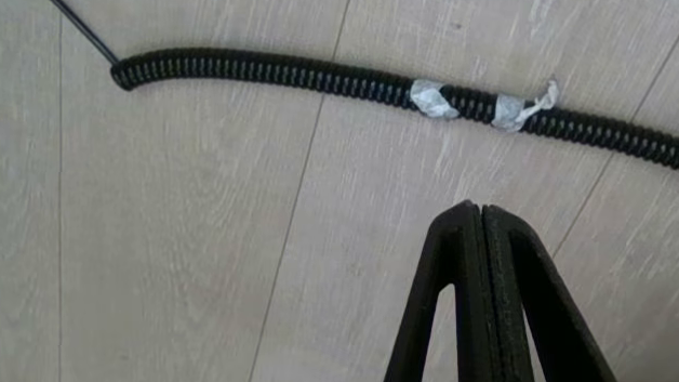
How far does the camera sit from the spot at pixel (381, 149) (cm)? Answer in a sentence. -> The camera is 52.0 cm from the spot at pixel (381, 149).
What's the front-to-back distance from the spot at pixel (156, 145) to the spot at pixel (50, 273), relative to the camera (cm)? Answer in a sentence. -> The gap is 11.9 cm.
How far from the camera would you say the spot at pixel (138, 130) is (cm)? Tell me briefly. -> 58.2 cm or so.
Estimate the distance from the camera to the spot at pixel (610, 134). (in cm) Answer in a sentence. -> It's roughly 43.9 cm from the lens.
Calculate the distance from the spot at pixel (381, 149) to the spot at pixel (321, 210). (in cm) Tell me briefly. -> Straight line: 7.8 cm.
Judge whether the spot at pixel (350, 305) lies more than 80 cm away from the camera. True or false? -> false
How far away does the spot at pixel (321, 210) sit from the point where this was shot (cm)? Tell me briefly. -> 56.6 cm or so.
